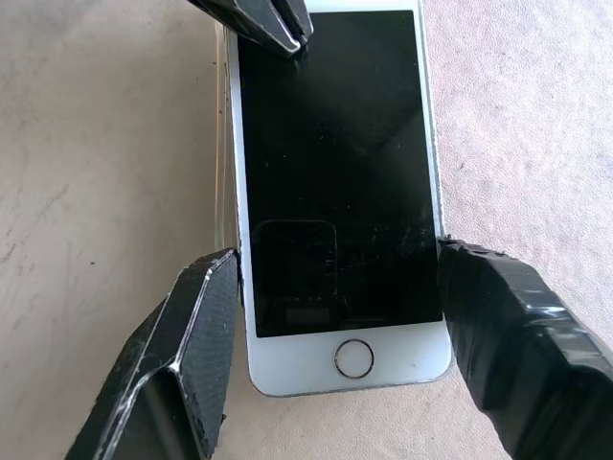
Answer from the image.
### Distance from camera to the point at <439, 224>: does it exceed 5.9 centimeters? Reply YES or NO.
YES

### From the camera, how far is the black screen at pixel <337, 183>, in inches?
3.9 inches

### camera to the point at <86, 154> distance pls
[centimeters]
12.5 centimeters

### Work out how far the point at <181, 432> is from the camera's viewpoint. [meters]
0.062 meters

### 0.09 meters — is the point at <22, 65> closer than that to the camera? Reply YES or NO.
NO

